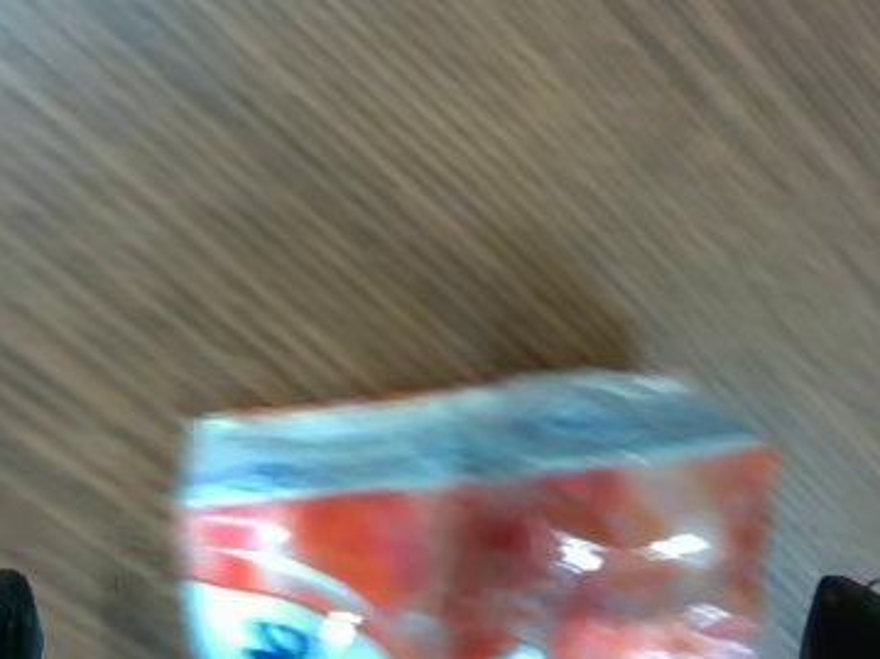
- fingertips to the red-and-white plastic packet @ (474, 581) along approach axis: 8 millimetres
